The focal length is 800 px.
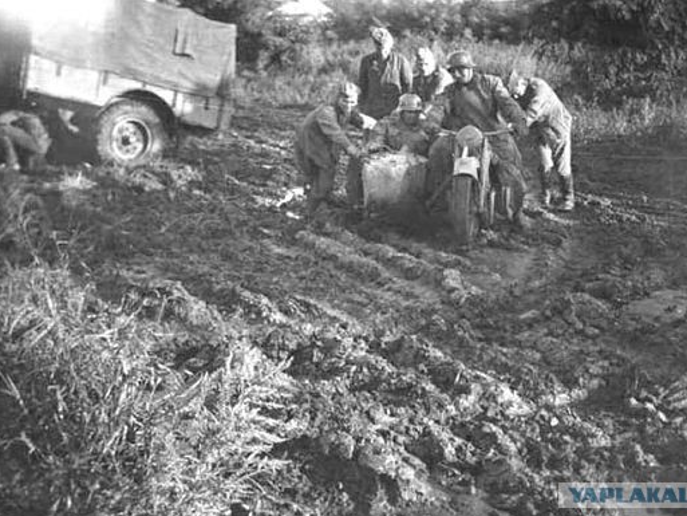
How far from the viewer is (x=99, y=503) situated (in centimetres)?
312

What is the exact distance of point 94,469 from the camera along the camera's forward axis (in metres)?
3.20

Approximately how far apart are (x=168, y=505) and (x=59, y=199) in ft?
17.3

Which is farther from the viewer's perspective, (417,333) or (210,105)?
(210,105)

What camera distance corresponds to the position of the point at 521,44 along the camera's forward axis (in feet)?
49.9

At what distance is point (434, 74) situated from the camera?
878cm

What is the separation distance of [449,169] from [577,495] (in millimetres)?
3840

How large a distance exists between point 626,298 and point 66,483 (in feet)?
13.5

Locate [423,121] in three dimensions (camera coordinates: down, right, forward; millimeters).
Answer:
(-1263, 743, 7422)

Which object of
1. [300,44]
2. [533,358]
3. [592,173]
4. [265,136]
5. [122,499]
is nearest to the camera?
[122,499]

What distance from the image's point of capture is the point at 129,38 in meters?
9.20

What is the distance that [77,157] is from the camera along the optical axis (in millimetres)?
9208

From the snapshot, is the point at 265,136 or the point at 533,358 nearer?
the point at 533,358

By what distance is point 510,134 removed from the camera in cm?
718

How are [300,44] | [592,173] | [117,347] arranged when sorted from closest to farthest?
[117,347], [592,173], [300,44]

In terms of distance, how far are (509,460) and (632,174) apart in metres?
6.82

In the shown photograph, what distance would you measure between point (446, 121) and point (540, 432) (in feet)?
13.7

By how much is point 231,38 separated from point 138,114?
1774 mm

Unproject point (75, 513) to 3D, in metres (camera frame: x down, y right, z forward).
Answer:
(0.98, -1.03, 3.12)

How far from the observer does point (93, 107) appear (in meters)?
8.91

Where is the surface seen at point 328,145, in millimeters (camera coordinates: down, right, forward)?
(-1063, -139, 7603)

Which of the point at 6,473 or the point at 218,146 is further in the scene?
the point at 218,146

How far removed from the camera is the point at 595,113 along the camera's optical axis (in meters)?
11.4
